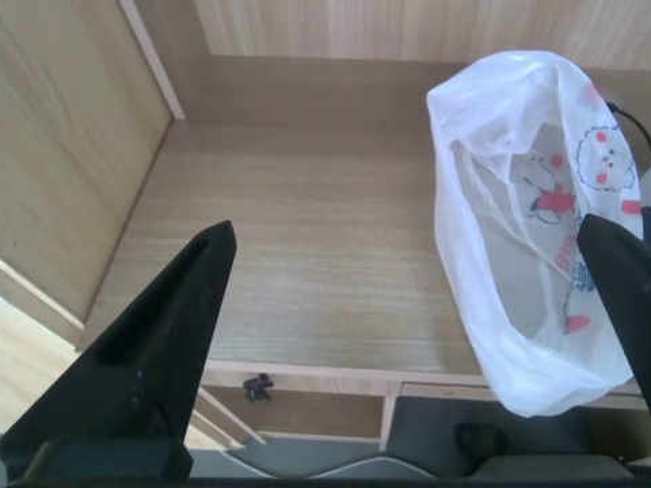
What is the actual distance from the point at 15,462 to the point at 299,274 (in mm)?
385

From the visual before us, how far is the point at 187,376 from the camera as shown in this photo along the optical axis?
0.10m

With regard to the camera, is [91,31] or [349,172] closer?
[91,31]

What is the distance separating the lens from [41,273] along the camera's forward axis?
0.39 meters

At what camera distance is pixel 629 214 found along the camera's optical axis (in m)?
0.38

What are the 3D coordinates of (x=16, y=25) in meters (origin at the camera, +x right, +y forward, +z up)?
(-0.231, 0.357, 0.165)

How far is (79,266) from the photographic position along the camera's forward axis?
438 millimetres

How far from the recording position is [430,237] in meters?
0.47

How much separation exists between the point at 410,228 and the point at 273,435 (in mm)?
660

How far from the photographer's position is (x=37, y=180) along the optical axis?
0.39 m

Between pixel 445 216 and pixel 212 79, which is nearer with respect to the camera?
pixel 445 216

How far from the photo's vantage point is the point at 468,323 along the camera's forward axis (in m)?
0.35

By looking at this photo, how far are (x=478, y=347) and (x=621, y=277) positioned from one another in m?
0.27

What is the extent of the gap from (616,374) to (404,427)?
75.8cm

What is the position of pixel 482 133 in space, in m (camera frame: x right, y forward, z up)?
(0.176, 0.496, 0.124)

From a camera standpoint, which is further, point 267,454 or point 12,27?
point 267,454

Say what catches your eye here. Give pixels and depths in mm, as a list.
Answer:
- shopping bag (541,232): 461 mm

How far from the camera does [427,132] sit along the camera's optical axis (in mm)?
557
